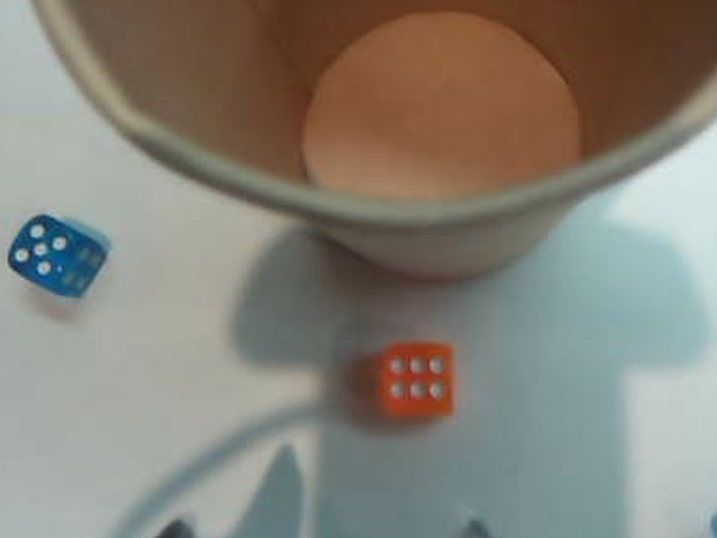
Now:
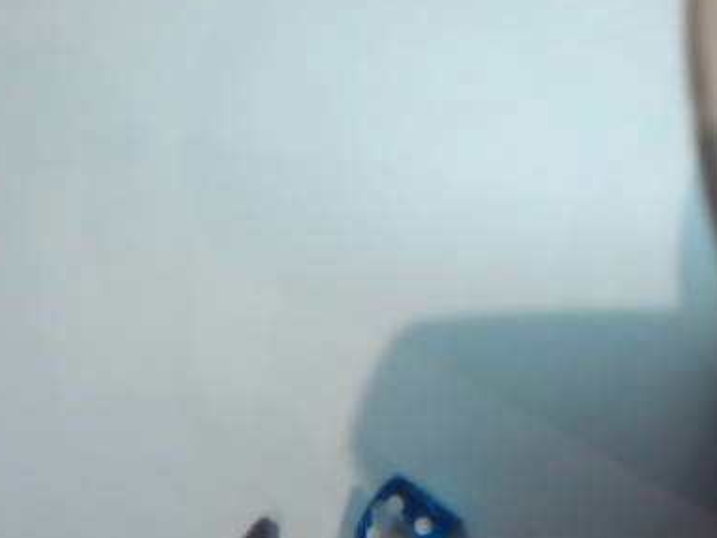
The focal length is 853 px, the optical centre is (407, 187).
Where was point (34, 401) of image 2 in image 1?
out of view
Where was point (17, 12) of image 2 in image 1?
out of view
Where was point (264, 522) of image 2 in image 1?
on the gripper
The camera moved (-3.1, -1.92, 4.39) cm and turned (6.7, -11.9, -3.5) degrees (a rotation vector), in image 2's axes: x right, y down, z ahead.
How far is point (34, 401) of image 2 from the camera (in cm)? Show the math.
In image 1: out of view, so can't triangulate
Depth ~ 15.0 cm
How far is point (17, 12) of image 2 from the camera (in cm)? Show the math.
In image 1: out of view, so can't triangulate
Depth ~ 18.8 cm
